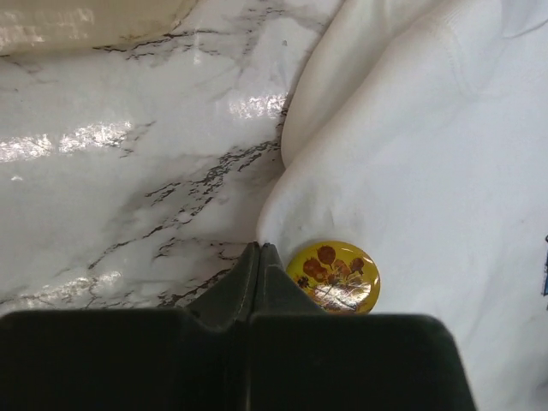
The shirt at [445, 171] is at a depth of 181 millimeters.
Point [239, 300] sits 85 millimeters from the camera.
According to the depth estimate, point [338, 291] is 147 millimeters from the camera.
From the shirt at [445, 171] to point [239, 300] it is 147 millimeters.
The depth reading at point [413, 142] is 163 millimeters.
